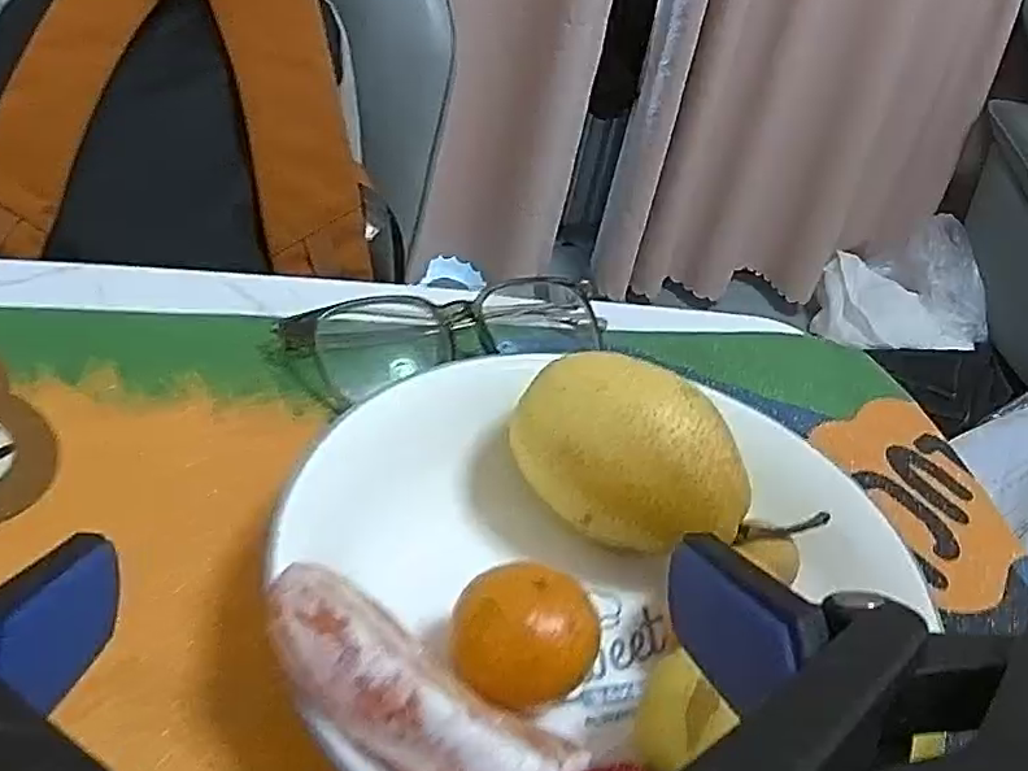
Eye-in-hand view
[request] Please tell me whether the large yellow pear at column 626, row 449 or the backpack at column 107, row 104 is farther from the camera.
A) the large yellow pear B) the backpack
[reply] B)
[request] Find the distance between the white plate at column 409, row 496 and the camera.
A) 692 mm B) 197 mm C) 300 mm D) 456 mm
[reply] C)
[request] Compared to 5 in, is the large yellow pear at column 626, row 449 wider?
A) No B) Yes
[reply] A)
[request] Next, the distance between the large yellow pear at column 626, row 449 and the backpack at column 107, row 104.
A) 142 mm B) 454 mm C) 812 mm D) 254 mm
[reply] B)
